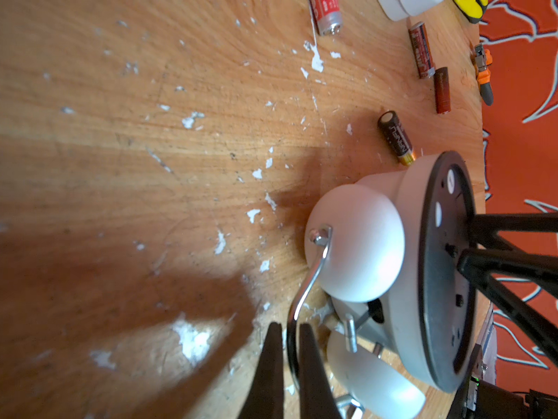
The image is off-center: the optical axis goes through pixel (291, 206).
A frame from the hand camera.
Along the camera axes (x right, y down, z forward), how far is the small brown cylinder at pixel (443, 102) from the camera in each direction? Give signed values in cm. (17.4, -11.2, 28.0)
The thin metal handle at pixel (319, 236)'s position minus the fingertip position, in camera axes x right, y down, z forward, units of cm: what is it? (1.0, -3.7, 0.5)
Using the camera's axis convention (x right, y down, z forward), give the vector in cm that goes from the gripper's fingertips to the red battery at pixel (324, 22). (1.5, -14.3, 3.4)
